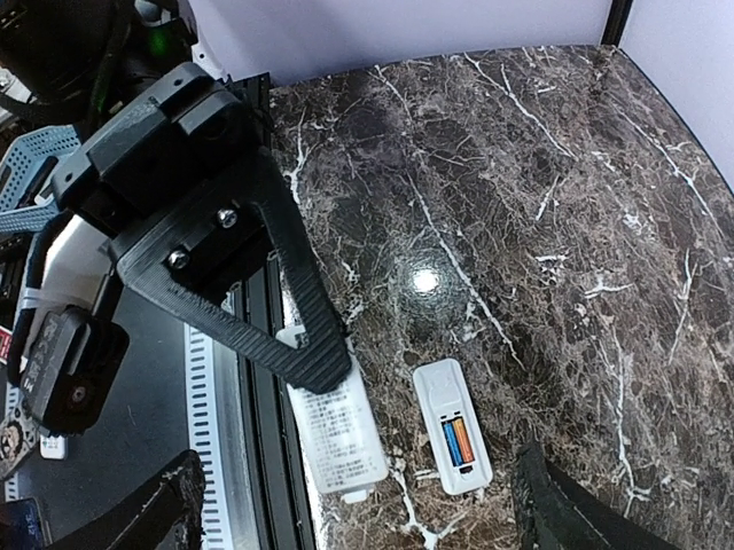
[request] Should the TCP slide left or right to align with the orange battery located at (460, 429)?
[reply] Right.
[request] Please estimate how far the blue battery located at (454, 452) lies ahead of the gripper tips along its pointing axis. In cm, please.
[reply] About 16.9 centimeters.
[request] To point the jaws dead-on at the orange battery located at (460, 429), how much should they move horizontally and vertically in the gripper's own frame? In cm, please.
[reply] Right 9.7 centimeters, down 19.1 centimeters.
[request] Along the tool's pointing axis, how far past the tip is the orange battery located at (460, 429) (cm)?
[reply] About 18.5 centimeters.
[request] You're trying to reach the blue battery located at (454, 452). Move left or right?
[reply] Right.
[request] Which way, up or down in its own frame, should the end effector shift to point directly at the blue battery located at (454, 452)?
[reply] Down.
